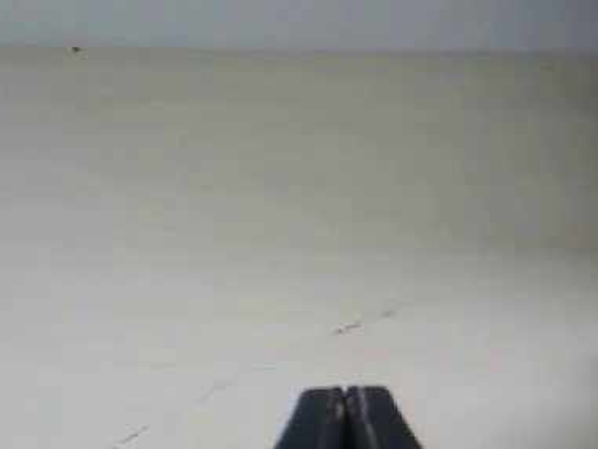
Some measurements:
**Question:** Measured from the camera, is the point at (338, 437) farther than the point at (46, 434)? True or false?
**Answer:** false

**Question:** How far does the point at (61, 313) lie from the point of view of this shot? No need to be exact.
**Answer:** around 0.39 m

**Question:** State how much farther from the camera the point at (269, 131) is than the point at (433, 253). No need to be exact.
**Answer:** around 0.12 m

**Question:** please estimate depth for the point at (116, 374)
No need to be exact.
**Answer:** around 0.36 m

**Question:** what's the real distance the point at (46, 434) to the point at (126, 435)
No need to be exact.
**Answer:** around 0.03 m

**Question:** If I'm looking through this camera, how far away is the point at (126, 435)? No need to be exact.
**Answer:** around 0.33 m

